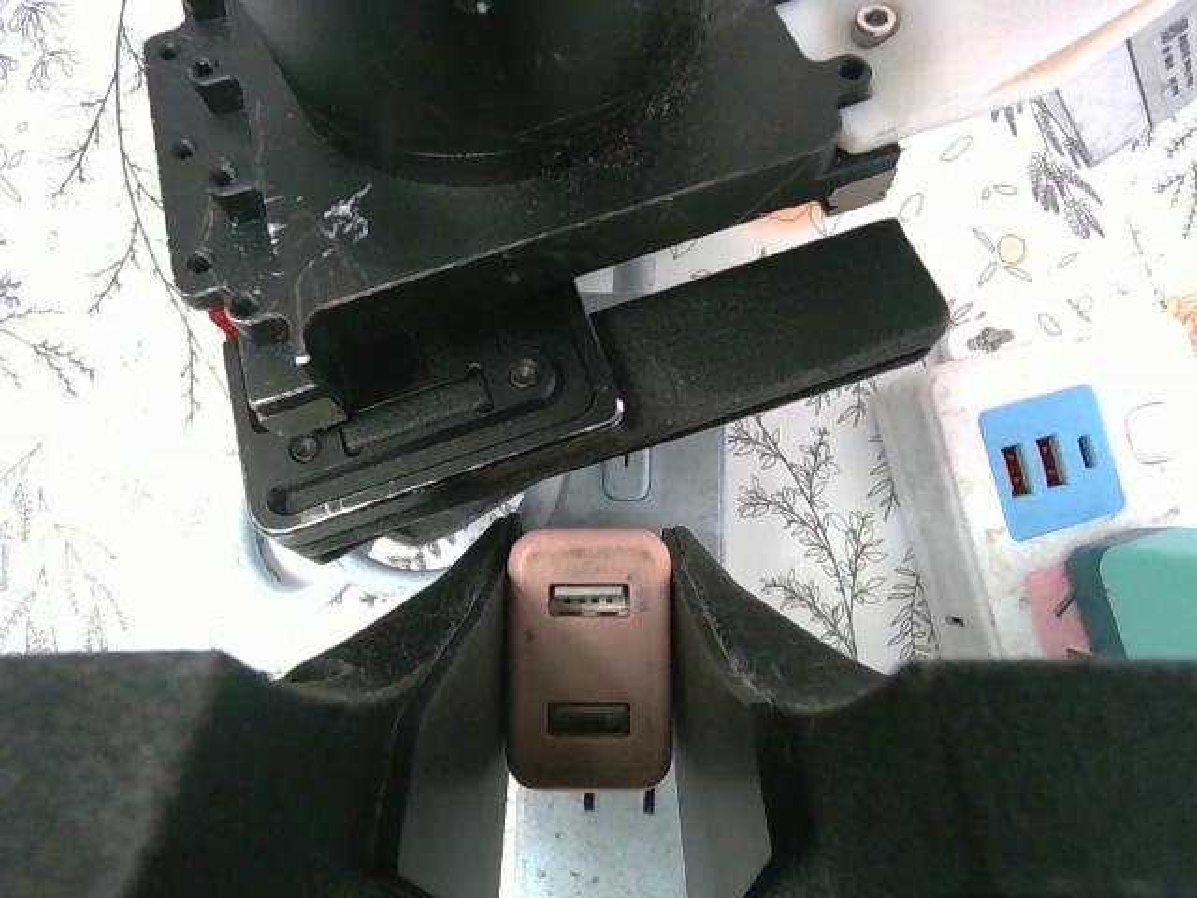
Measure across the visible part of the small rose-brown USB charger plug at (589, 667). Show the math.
Real span ≈ 3.9 cm
Opposite edges: (589, 528), (589, 792)
Apparent span = 792 - 528 = 264 px
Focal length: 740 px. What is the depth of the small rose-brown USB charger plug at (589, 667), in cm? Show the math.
Distance from the camera = focal length × real span / apparent span = 740 × 3.9 / 264 = 10.9 cm
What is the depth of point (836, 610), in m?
0.208
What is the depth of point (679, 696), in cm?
10.7
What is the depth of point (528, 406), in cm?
9.8
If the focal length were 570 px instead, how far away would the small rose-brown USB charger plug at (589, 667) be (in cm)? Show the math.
Distance from the camera = focal length × real span / apparent span = 570 × 3.9 / 264 = 8.4 cm
